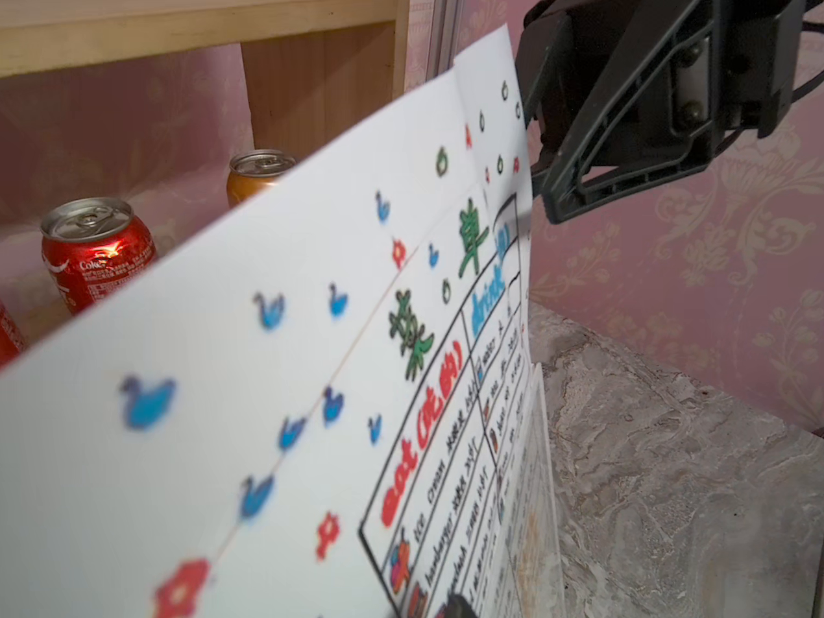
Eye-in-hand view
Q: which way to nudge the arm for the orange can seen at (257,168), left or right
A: left
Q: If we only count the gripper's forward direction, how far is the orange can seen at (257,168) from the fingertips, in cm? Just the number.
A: 30.7
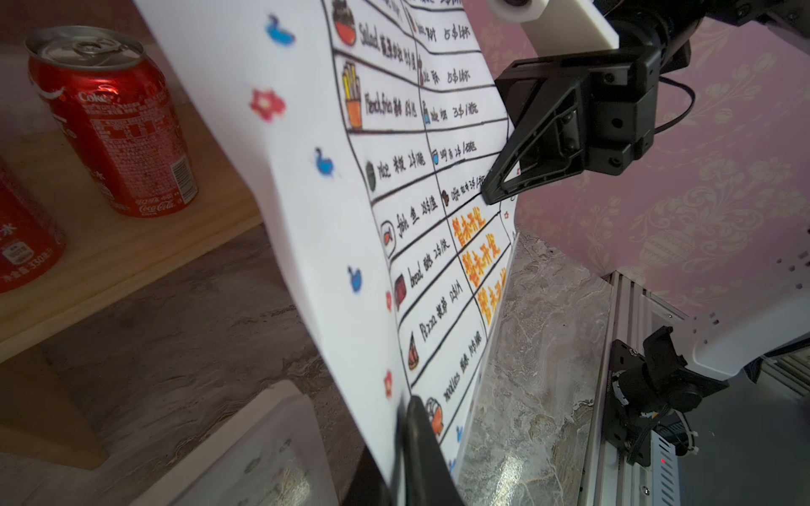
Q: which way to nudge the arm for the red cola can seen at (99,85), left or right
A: left
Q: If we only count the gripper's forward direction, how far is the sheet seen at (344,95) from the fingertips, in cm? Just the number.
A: 2.5
